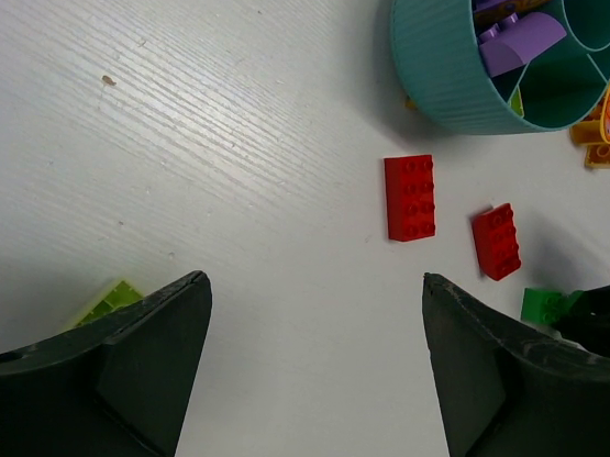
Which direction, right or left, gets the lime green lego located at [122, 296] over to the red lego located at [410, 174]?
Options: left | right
right
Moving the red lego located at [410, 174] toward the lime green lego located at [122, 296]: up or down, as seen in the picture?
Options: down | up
down
